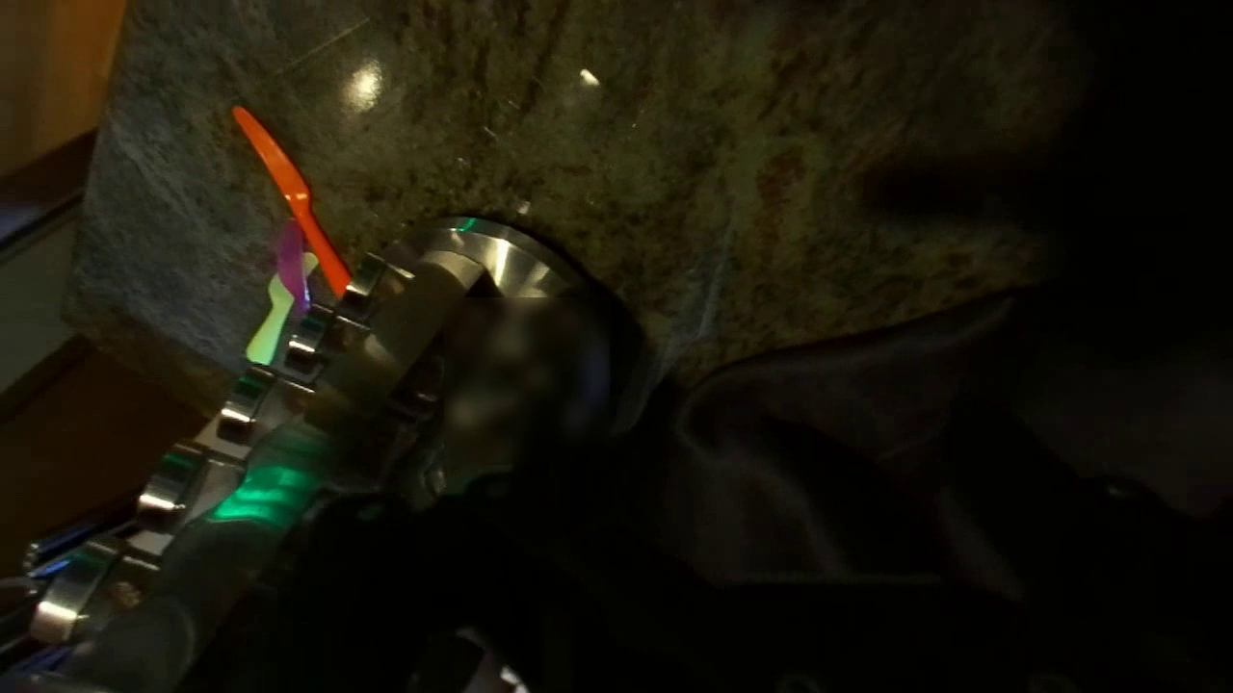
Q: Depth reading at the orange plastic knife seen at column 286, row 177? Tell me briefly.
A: Somewhere near 50.7 centimeters.
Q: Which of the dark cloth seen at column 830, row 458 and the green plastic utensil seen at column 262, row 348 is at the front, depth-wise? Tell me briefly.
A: The dark cloth is in front.
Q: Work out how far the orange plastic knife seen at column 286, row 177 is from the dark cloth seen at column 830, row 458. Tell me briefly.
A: Somewhere around 43.3 centimeters.
